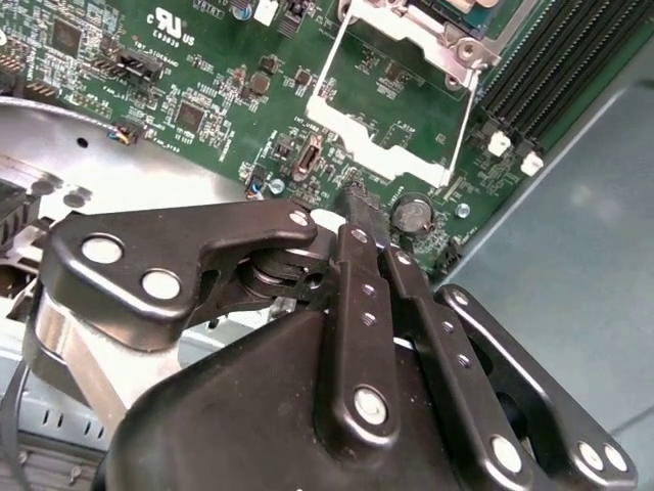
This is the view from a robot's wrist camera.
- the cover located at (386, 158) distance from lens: 14.9cm
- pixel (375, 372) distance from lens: 7.3cm
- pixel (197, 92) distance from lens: 18.6cm
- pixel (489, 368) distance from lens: 11.2cm
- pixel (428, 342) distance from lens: 9.4cm
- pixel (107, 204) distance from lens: 23.4cm
